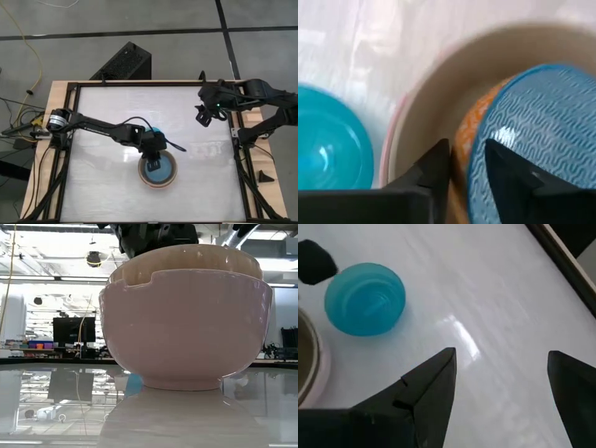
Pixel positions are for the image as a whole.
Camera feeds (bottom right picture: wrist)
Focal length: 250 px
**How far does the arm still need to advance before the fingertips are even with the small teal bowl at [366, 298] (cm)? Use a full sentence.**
Moving straight along its axis, the tool tip reaches the level of the small teal bowl at [366, 298] after 30.9 cm.

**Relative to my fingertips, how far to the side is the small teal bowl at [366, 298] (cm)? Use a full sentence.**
The side offset from the fingertips to the small teal bowl at [366, 298] works out to 20.0 cm to the left.

